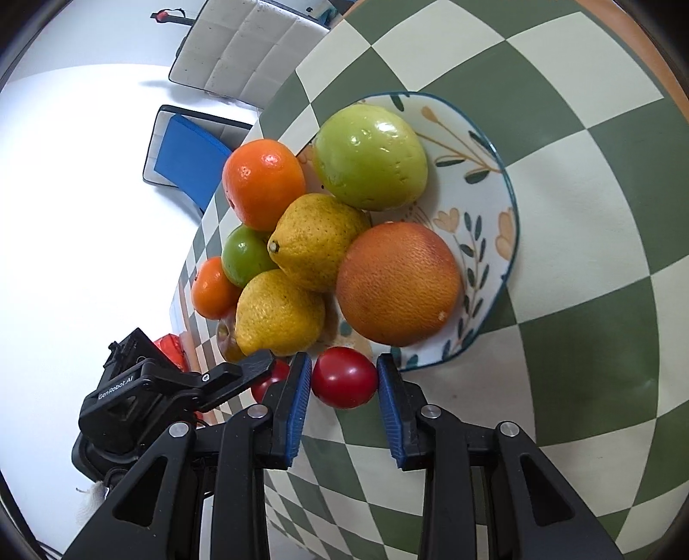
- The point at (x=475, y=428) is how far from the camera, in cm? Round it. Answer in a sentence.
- The point at (x=475, y=428) sits 7 centimetres from the camera.
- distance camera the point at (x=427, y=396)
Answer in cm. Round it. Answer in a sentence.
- The distance between the lens and the point at (x=427, y=396) is 15 centimetres.
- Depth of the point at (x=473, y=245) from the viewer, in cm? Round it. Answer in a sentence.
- From where the picture was taken, the point at (x=473, y=245) is about 11 centimetres away.
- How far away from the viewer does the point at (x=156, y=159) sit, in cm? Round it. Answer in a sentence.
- Relative to the camera, the point at (x=156, y=159) sits at a depth of 80 centimetres.
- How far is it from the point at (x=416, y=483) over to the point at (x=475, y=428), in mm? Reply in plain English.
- Straight-line distance, the point at (x=416, y=483) to the point at (x=475, y=428): 138 millimetres.
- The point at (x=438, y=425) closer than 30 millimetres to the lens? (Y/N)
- N
